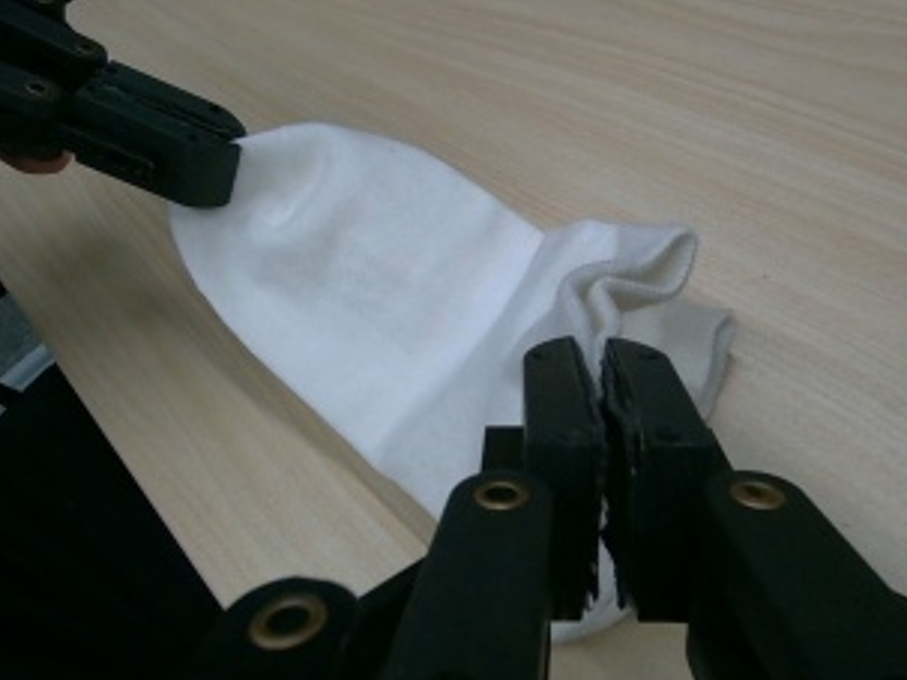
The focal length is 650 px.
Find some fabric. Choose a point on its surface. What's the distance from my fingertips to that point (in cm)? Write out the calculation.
Where the fingertips would meet: at (583, 388), depth ≈ 11.2 cm
Fabric: at (375, 277), depth ≈ 18.4 cm
Forward = object depth − fingertip depth = 18.4 − 11.2 = 7.2 cm
Right of the fingertips ≈ -5.3 cm
Down from the fingertips ≈ -2.7 cm
Distance = √(forward² + right² + down²) = √(7.2² + (-5.3)² + (-2.7)²) = 9.3 cm
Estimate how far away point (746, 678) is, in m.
0.061
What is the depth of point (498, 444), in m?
0.087
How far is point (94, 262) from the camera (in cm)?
26.1
